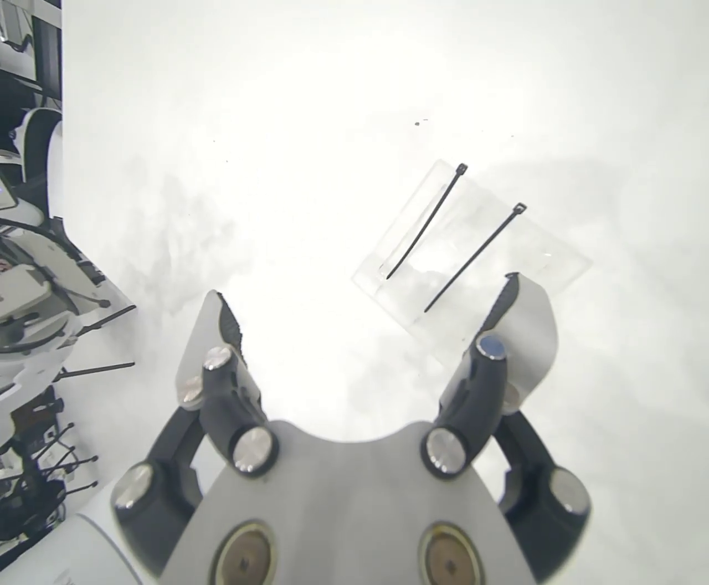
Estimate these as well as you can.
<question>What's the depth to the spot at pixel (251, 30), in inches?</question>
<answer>~8.6 in</answer>
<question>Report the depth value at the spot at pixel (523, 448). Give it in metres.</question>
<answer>~0.077 m</answer>
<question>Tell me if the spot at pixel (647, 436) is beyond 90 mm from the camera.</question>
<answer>yes</answer>
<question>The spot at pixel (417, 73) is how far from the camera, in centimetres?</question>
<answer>~16.8 cm</answer>
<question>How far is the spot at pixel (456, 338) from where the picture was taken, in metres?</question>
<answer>~0.187 m</answer>
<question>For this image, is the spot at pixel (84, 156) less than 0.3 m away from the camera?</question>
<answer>no</answer>
